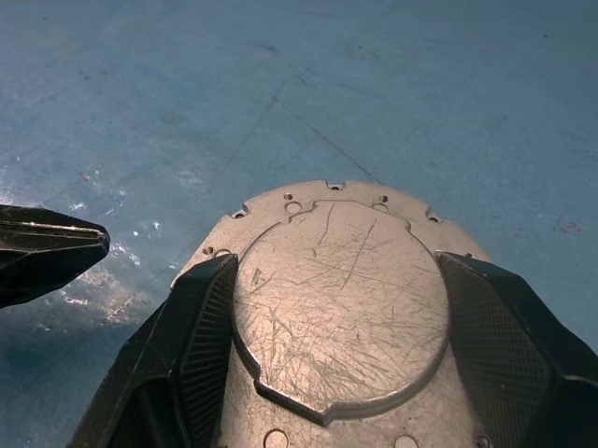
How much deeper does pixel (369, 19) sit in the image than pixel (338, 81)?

4.4cm

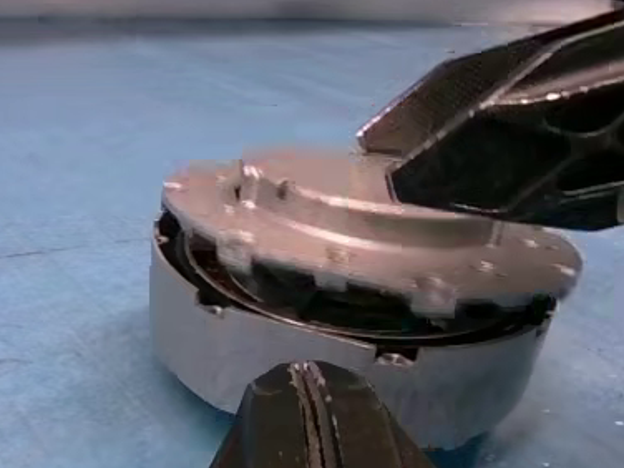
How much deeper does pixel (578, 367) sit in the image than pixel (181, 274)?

5.8cm

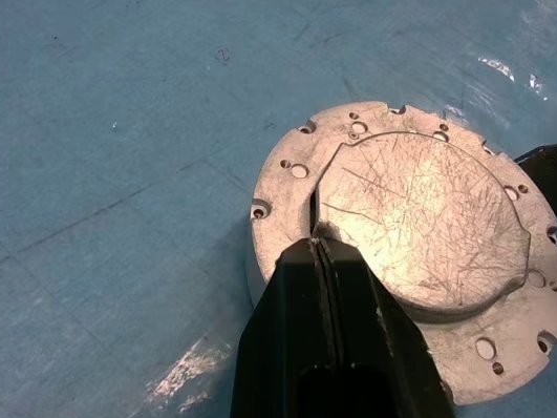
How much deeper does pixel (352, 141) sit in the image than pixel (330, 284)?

4.6cm

